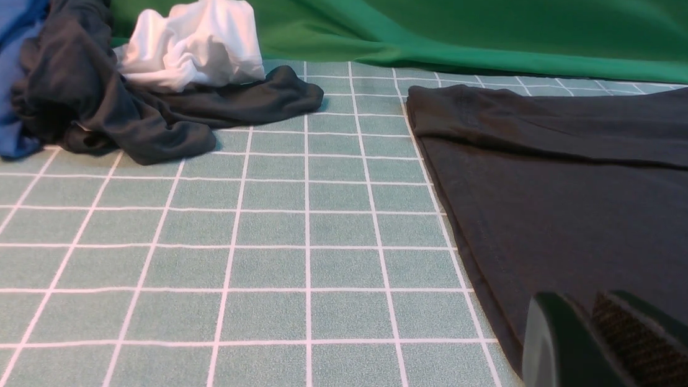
Figure out the depth difference between the surface at (342, 26) and the closer surface at (416, 349)
Answer in cm. A rough figure will do. 31 centimetres
How far are the surface at (18, 59) and the surface at (141, 360) from each other (cm)? A rough figure will do. 28 centimetres
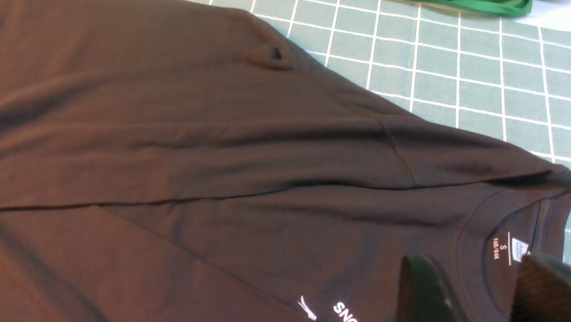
Figure out the depth difference between the surface at (522, 131) and the closer surface at (45, 290)
Answer in cm. A rough figure will do. 8 centimetres
How far are the surface at (364, 76) and the surface at (78, 92) from each other (cm)? A rough figure will do. 28 centimetres
